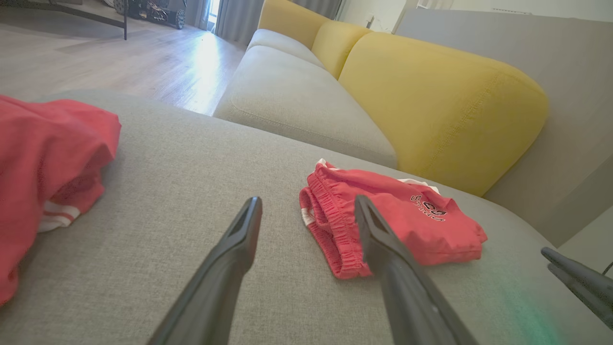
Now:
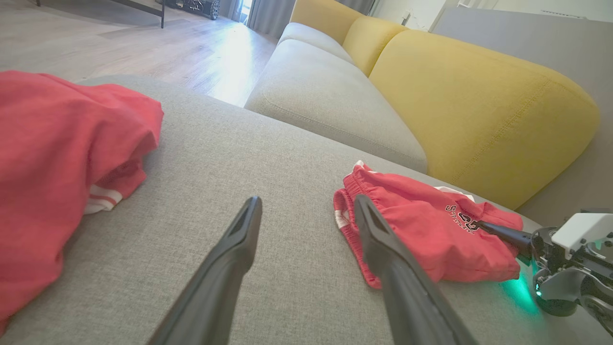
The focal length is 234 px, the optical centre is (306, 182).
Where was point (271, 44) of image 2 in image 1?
[240, 51]
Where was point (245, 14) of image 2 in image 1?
[212, 22]
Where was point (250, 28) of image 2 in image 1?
[218, 36]
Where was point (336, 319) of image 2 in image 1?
[304, 313]
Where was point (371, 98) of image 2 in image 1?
[340, 100]
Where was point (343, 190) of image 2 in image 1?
[307, 189]
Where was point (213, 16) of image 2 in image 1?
[179, 25]
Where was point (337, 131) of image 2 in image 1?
[308, 133]
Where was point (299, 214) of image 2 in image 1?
[266, 215]
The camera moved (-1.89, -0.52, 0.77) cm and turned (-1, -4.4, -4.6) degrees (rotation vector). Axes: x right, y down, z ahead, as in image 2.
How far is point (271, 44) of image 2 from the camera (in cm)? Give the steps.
In image 1: (240, 51)
Lens distortion: small
With the camera's turn undone = (240, 51) rotated by (1, 4.4, 4.6) degrees = (269, 44)
Parallax in x = 269 - 271 = -2 px, too small to triangulate
Estimated depth ≈ 278.5 cm
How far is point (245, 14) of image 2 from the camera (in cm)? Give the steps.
In image 1: (212, 22)
Lens distortion: small
With the camera's turn undone = (212, 22) rotated by (1, 4.4, 4.6) degrees = (244, 14)
Parallax in x = 244 - 245 = -1 px, too small to triangulate
Estimated depth ≈ 308.6 cm
